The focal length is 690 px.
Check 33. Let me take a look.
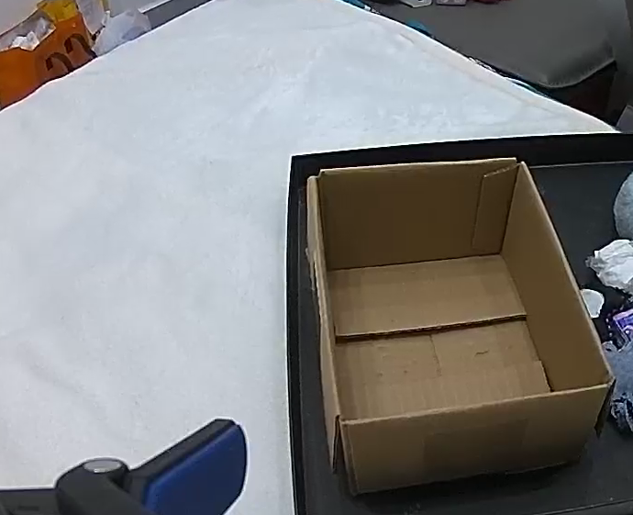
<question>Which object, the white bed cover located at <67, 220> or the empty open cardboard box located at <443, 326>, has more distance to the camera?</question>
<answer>The white bed cover.</answer>
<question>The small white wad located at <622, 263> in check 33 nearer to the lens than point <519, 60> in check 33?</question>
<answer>Yes.</answer>
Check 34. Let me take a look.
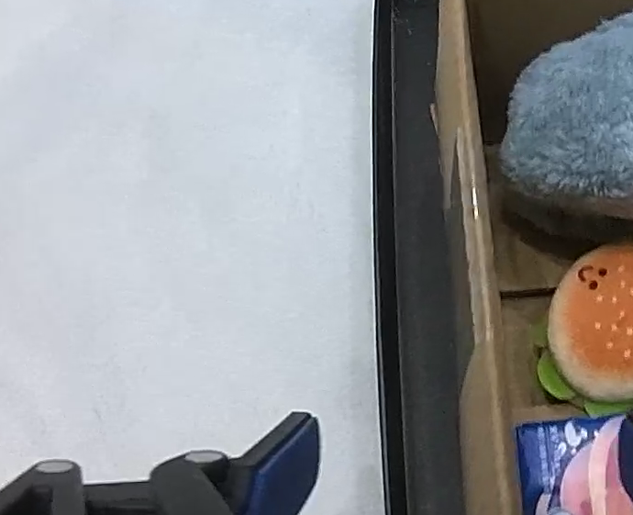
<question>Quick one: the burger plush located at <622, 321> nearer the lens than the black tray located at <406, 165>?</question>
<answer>Yes.</answer>
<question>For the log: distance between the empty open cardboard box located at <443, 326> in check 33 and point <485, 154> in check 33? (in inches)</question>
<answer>Roughly 8 inches.</answer>
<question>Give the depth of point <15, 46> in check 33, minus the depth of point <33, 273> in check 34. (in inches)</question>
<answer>42 inches.</answer>
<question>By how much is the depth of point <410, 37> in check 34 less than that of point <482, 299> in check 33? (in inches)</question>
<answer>7 inches.</answer>
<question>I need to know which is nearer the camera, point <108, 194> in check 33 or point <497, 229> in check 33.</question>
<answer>Point <497, 229> in check 33.</answer>
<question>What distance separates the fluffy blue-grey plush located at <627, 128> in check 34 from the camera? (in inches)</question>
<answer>Roughly 7 inches.</answer>
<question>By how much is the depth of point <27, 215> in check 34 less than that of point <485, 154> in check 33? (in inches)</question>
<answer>11 inches.</answer>
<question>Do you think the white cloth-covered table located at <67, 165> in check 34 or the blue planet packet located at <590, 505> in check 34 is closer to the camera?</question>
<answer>The blue planet packet.</answer>
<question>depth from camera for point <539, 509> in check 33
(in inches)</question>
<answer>Roughly 15 inches.</answer>
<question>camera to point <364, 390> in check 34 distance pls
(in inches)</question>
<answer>Roughly 10 inches.</answer>
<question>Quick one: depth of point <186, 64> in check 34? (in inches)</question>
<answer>Roughly 14 inches.</answer>
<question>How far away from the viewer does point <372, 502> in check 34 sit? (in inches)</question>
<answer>Roughly 9 inches.</answer>
